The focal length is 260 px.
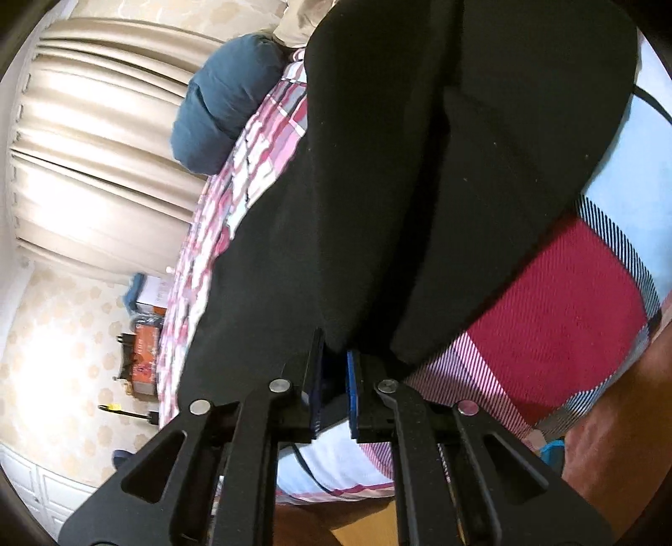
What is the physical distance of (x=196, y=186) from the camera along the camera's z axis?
1592 mm

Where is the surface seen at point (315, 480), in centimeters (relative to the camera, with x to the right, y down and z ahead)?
(-1.4, 14.0, 13.3)

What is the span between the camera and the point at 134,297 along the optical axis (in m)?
1.895

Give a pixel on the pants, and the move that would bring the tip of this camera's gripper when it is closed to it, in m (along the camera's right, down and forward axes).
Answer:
(398, 176), offset (0.027, -0.080, -0.020)

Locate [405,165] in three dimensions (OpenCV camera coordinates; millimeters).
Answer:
(32, -49, 109)

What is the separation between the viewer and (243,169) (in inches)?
20.01

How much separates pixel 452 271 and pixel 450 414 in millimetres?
57

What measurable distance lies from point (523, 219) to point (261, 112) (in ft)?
2.438

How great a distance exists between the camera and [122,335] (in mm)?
1797

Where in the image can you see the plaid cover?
(562,301)

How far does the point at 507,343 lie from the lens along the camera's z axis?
0.242ft

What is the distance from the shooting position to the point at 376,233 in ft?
0.367

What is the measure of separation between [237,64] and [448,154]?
32.65 inches

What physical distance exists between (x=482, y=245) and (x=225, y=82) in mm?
883

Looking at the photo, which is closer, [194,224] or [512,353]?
[512,353]

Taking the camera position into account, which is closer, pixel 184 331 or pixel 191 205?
pixel 184 331

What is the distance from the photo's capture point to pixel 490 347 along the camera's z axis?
7.9 centimetres

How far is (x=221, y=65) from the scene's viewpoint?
1.885 ft
